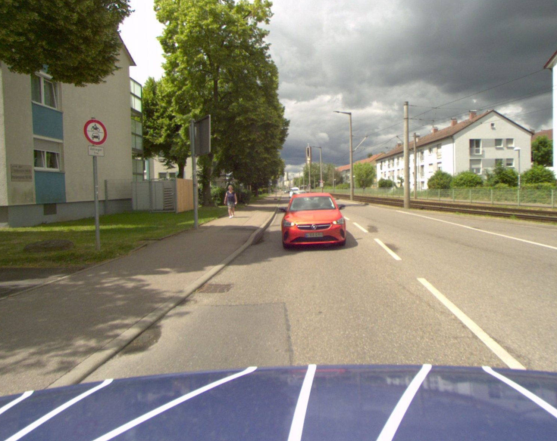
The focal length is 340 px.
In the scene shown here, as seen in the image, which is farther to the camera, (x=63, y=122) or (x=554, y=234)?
(x=63, y=122)

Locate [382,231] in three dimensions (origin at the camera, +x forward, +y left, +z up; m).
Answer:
(12.44, -3.98, -0.39)

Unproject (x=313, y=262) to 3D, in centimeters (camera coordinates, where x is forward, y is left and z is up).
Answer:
(800, -88, -97)

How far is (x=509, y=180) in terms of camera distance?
3140 centimetres

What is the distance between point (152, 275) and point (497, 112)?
50.5 m

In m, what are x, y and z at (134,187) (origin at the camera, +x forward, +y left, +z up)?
(20.10, 7.97, 1.92)

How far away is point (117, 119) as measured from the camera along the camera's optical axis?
20.3 meters

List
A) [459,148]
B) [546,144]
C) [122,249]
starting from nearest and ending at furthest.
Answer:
[122,249], [459,148], [546,144]

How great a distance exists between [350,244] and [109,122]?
1599 cm

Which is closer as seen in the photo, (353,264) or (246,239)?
(353,264)

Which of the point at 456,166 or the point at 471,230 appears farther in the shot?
the point at 456,166

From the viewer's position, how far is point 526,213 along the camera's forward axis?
17.1m

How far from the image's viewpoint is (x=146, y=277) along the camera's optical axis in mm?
6928

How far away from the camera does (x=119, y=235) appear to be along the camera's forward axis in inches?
483

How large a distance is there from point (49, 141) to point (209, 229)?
777 cm

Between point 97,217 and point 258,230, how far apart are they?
1012cm

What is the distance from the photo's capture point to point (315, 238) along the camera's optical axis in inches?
334

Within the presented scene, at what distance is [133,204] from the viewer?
2017 centimetres

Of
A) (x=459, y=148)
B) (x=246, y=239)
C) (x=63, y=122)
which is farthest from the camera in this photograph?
(x=459, y=148)

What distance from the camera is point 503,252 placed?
7.70 m

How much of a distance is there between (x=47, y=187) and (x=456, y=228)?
16.3 m

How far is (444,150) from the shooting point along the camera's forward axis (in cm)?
4684

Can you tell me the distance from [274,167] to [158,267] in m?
39.2
